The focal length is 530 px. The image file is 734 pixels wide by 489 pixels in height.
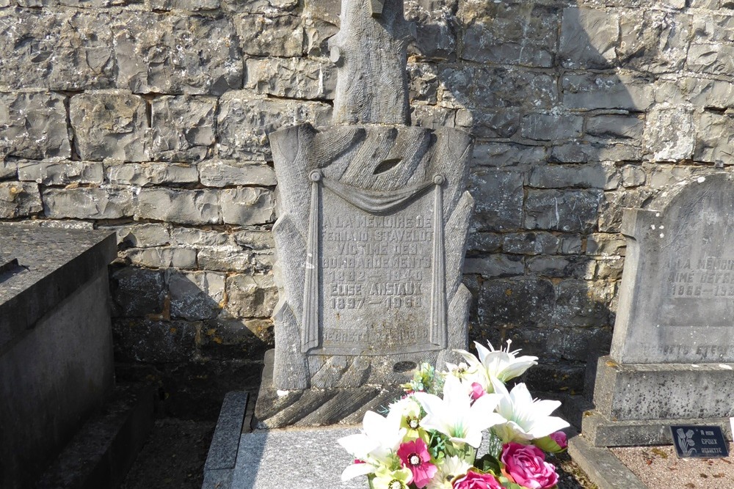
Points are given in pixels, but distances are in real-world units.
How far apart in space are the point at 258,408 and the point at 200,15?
89.0 inches

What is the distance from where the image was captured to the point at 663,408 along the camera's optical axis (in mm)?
2871

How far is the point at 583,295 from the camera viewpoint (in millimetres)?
3684

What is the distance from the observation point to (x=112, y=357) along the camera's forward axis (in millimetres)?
3213

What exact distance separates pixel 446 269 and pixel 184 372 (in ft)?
6.24

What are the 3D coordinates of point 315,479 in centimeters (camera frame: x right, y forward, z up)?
(-21, 210, -93)

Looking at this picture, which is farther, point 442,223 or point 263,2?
point 263,2

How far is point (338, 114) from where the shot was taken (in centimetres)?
255

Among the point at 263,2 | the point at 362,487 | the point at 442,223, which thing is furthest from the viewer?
the point at 263,2

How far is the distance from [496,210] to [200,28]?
2158 mm

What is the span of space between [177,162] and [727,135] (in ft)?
11.9

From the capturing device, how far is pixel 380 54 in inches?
98.6

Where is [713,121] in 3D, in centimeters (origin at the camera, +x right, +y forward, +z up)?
(233, 358, 83)

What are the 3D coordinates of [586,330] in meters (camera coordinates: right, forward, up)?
(1.54, 3.73, -0.60)

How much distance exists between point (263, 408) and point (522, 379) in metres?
1.97

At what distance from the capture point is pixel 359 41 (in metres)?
2.48

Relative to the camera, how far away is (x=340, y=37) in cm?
250

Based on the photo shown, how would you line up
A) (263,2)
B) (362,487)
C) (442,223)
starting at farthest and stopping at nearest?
1. (263,2)
2. (442,223)
3. (362,487)

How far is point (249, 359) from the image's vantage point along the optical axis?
137 inches

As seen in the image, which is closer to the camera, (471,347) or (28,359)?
(28,359)

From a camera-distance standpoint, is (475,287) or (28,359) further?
(475,287)

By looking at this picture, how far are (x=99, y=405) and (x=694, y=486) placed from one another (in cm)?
308

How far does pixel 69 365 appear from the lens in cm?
263
